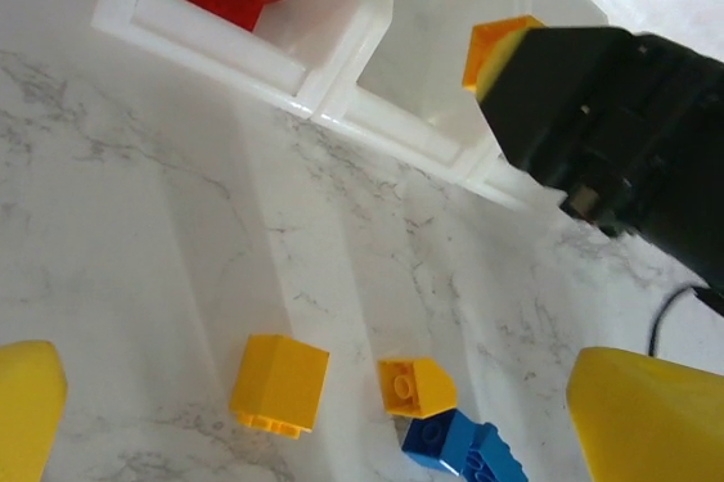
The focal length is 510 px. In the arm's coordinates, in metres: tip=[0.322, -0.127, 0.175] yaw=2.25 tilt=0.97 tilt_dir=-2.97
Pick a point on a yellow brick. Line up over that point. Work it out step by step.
Yellow brick: pixel (417, 388)
Going straight down, the gripper lands at: (105, 362)
Gap right in the picture ~ 0.163 m
Gap up in the picture ~ -0.012 m
Picture right, in the arm's axes = (cos(yaw), sin(yaw)) = (cos(2.25), sin(2.25)) = (-0.628, 0.778)
Picture up, in the arm's axes = (-sin(yaw), cos(yaw)) = (-0.778, -0.628)
Move = gap right * picture right + gap up * picture up = 0.163 * (-0.628, 0.778) + (-0.012) * (-0.778, -0.628) = (-0.093, 0.134) m
New position = tip + move = (0.322, -0.127) + (-0.093, 0.134) = (0.229, 0.007) m
Distance to move = sqrt((-0.093)**2 + 0.134**2) = 0.163 m
Lined up before the move (within 0.02 m)? 0.163 >= 0.02, so no
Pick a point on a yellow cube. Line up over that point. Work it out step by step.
Yellow cube: pixel (279, 386)
Going straight down, the gripper lands at: (105, 362)
Gap right in the picture ~ 0.072 m
Gap up in the picture ~ -0.009 m
Picture right, in the arm's axes = (cos(yaw), sin(yaw)) = (cos(2.25), sin(2.25)) = (-0.628, 0.778)
Picture up, in the arm's axes = (-sin(yaw), cos(yaw)) = (-0.778, -0.628)
Move = gap right * picture right + gap up * picture up = 0.072 * (-0.628, 0.778) + (-0.009) * (-0.778, -0.628) = (-0.038, 0.062) m
New position = tip + move = (0.322, -0.127) + (-0.038, 0.062) = (0.284, -0.065) m
Distance to move = sqrt((-0.038)**2 + 0.062**2) = 0.073 m
Lined up before the move (within 0.02 m)? 0.073 >= 0.02, so no
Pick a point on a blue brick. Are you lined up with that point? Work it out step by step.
Blue brick: pixel (439, 440)
Going straight down, the gripper lands at: (105, 362)
Gap right in the picture ~ 0.184 m
Gap up in the picture ~ -0.042 m
Picture right, in the arm's axes = (cos(yaw), sin(yaw)) = (cos(2.25), sin(2.25)) = (-0.628, 0.778)
Picture up, in the arm's axes = (-sin(yaw), cos(yaw)) = (-0.778, -0.628)
Move = gap right * picture right + gap up * picture up = 0.184 * (-0.628, 0.778) + (-0.042) * (-0.778, -0.628) = (-0.083, 0.170) m
New position = tip + move = (0.322, -0.127) + (-0.083, 0.170) = (0.239, 0.043) m
Distance to move = sqrt((-0.083)**2 + 0.170**2) = 0.189 m
Lined up (within 0.02 m)? 0.189 >= 0.02, so no
